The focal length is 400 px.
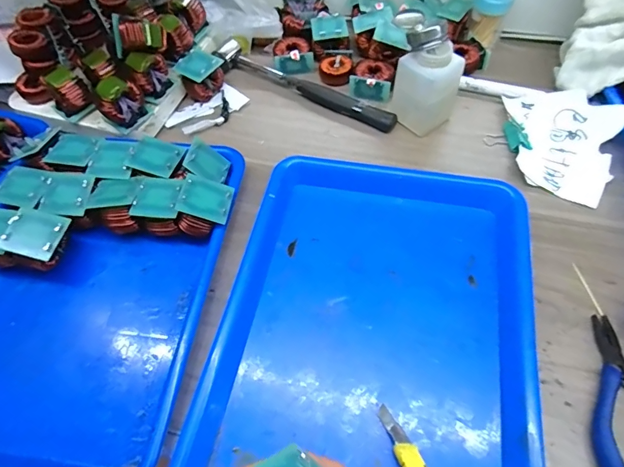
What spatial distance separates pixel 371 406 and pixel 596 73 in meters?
0.454

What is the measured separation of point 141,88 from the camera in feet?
1.542

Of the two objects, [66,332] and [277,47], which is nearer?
[66,332]

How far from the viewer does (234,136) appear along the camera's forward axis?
0.495 metres

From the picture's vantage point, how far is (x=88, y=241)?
1.387 feet

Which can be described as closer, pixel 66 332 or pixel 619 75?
pixel 66 332

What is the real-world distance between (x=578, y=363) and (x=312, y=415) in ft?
0.724

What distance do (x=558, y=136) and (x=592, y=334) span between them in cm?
23.3

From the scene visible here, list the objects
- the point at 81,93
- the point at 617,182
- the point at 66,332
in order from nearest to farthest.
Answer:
1. the point at 66,332
2. the point at 617,182
3. the point at 81,93

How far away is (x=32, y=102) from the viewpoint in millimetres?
509

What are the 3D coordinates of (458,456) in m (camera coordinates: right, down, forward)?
(0.108, 0.165, 0.300)

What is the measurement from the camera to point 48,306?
15.28 inches

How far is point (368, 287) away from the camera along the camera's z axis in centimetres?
38.1

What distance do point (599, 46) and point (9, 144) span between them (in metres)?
0.686

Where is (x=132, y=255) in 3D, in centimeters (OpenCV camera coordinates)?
(-18.4, 2.3, 41.5)

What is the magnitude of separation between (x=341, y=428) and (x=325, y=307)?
10.1 cm

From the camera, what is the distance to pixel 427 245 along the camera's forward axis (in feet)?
1.297

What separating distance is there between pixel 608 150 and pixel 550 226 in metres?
0.118

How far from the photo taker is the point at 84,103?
0.477 m

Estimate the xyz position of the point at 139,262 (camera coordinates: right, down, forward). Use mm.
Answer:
(-174, 30, 409)

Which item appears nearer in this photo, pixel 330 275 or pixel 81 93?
pixel 330 275

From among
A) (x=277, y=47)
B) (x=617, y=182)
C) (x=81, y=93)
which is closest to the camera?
(x=617, y=182)

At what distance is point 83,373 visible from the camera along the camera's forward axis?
35.1cm
